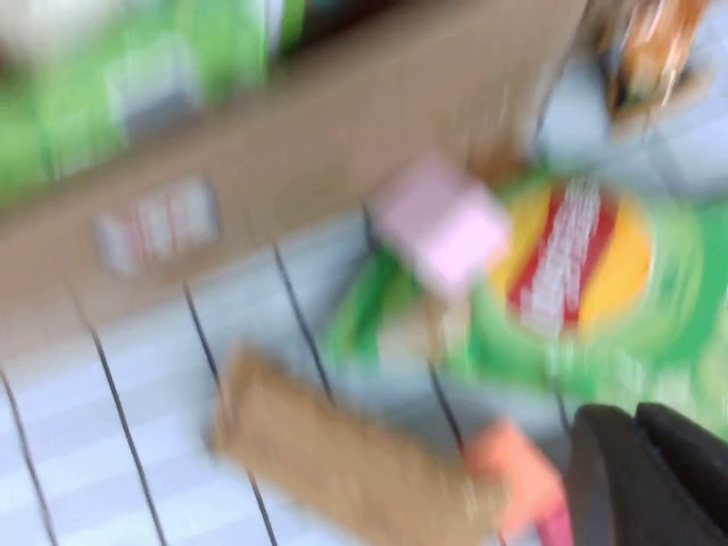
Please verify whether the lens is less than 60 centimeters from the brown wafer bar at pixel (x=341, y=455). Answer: yes
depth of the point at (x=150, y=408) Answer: 34.2 centimeters
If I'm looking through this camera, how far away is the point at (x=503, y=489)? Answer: 29.6 centimeters
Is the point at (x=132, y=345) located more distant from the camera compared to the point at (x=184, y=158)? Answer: yes
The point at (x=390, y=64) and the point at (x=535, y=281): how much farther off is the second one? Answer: 9.3 centimeters
